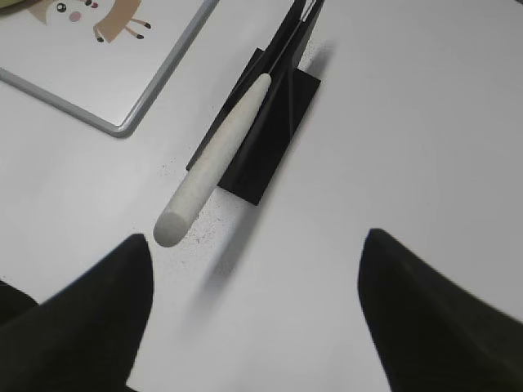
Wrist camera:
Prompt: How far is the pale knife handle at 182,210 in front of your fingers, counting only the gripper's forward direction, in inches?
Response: about 3.9 inches

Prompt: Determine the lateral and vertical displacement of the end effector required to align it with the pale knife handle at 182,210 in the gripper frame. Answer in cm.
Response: left 4.1 centimeters; down 3.5 centimeters

